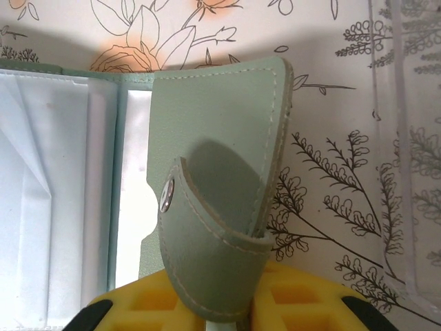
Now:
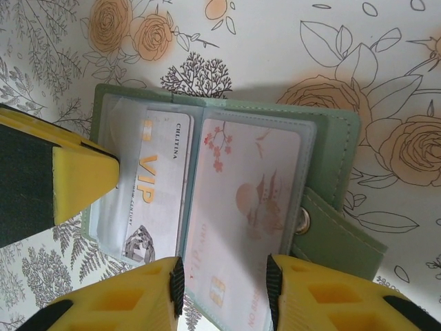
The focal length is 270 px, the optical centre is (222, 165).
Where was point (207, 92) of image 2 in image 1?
hidden
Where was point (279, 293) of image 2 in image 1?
on the gripper
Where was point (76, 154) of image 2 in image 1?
out of view
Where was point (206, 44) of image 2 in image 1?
[15, 35]
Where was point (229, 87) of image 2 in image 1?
hidden
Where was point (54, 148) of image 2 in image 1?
out of view
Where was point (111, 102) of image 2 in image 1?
out of view
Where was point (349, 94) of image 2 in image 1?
[141, 59]
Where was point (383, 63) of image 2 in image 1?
[163, 21]
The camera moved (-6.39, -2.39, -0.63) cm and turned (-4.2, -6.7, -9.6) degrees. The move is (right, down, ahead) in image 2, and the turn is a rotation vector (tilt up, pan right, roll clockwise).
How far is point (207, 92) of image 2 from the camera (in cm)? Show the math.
Same point in image 1: hidden, so can't triangulate
Depth ~ 14.1 cm
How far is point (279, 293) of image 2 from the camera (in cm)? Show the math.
Same point in image 1: it moves with the camera, so can't triangulate
Depth ~ 7.8 cm
